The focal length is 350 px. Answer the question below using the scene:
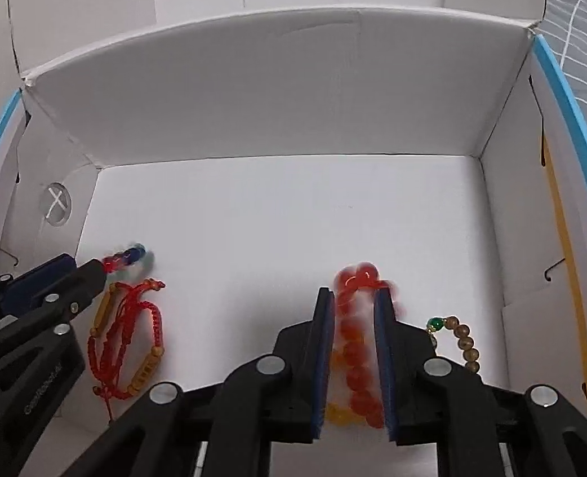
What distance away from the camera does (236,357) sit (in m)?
0.207

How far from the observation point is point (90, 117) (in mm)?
219

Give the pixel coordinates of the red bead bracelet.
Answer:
(356, 297)

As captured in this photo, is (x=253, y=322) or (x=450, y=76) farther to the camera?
(x=253, y=322)

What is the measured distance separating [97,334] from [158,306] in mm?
58

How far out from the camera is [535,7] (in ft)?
0.381

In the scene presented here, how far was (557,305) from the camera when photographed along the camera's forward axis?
121mm

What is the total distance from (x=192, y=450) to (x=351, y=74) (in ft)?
0.605

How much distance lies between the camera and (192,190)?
0.839ft

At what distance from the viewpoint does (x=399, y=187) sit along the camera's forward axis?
228 millimetres

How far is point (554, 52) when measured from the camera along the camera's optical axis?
25.9 centimetres

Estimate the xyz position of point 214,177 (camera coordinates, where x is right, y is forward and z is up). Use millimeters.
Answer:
(-60, 256, 45)

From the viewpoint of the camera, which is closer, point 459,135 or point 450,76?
point 450,76

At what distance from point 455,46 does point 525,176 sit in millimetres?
80

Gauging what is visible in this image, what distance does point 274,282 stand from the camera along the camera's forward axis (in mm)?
220

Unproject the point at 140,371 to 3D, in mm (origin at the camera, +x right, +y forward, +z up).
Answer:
(-107, 209, -90)

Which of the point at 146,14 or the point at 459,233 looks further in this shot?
the point at 146,14

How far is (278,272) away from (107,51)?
17.6cm

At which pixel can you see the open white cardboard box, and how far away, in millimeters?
(291, 213), 235 millimeters
